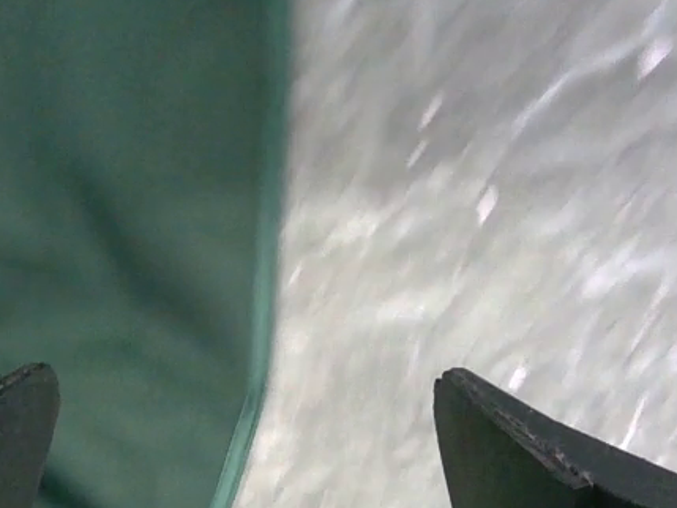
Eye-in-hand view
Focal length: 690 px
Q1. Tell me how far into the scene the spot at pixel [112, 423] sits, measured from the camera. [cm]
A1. 24.4 cm.

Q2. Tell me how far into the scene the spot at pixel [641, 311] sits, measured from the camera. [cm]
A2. 26.6 cm.

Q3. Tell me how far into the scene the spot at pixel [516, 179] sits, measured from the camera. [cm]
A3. 25.0 cm.

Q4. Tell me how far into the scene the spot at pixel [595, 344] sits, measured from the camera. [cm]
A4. 26.6 cm.

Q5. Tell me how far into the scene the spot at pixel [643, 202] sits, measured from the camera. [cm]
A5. 25.8 cm.

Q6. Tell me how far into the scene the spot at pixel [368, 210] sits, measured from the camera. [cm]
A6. 24.4 cm.

